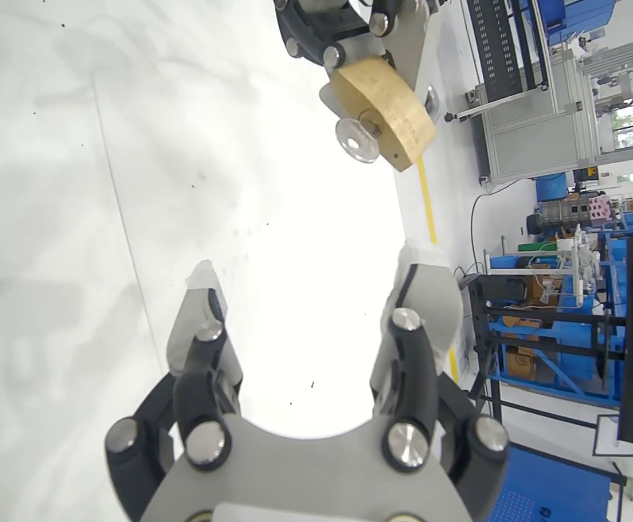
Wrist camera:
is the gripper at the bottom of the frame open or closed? The gripper is open.
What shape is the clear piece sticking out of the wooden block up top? Rounded, like a knob
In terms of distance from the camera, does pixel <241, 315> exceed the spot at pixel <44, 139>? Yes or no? yes
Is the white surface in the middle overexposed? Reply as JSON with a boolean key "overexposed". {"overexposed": true}
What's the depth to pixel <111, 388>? The camera is 20.6 centimetres from pixel <111, 388>.
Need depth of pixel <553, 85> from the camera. 199.7 centimetres, roughly.
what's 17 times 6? 17 times 6 is 102.
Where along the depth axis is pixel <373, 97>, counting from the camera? Around 11.5 centimetres.
